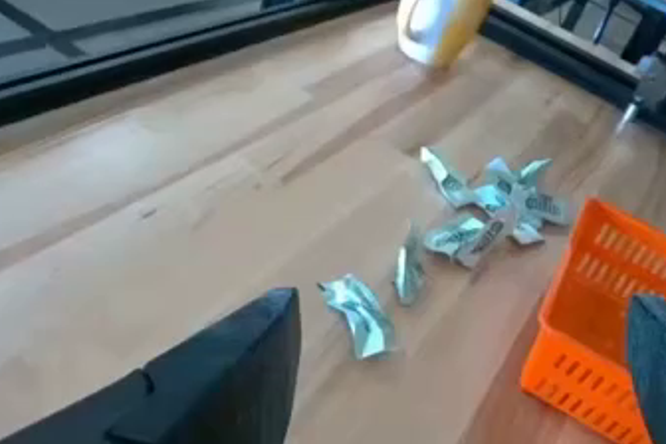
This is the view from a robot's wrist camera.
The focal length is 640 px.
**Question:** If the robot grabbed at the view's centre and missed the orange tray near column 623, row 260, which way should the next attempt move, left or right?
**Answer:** Right.

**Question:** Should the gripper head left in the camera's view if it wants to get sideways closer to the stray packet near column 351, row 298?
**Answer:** Yes.

